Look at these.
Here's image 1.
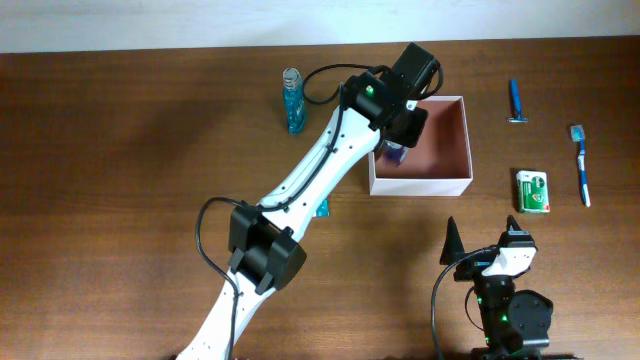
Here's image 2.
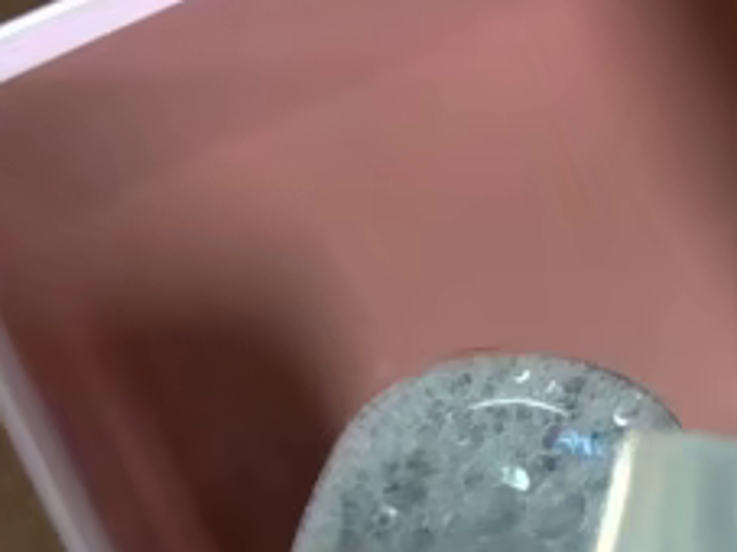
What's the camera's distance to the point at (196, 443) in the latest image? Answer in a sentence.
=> Looking through the camera, the point at (196, 443) in the latest image is about 24.7cm away.
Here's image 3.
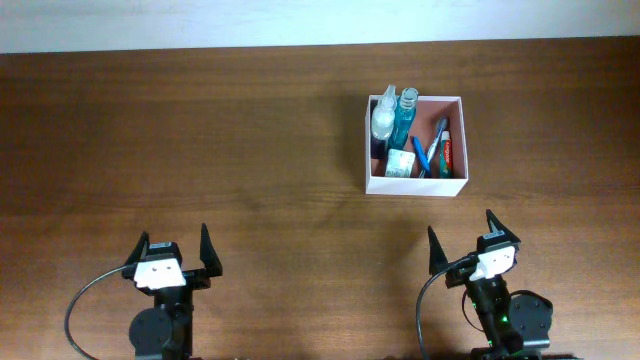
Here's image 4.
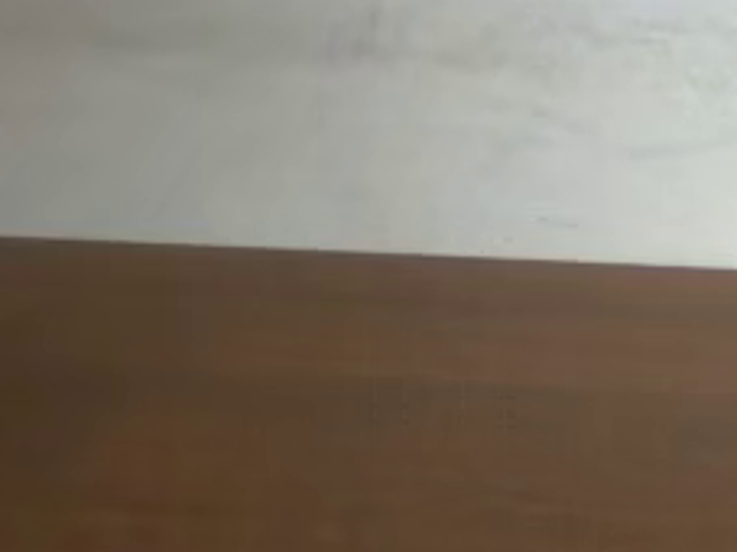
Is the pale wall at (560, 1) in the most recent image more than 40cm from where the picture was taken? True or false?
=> True.
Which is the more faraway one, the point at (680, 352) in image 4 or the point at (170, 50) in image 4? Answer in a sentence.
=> In terms of distance to the camera, between the point at (680, 352) in image 4 and the point at (170, 50) in image 4 the larger belongs to the point at (170, 50) in image 4.
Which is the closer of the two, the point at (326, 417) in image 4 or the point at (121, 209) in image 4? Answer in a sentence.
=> Out of the point at (326, 417) in image 4 and the point at (121, 209) in image 4, closest to the camera is the point at (326, 417) in image 4.
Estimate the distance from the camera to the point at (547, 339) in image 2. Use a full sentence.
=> The distance between the camera and the point at (547, 339) in image 2 comes out to 24.8cm.
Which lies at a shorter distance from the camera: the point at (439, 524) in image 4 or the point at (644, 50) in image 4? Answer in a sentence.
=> Of the point at (439, 524) in image 4 and the point at (644, 50) in image 4, the lower depth value goes to the point at (439, 524) in image 4.
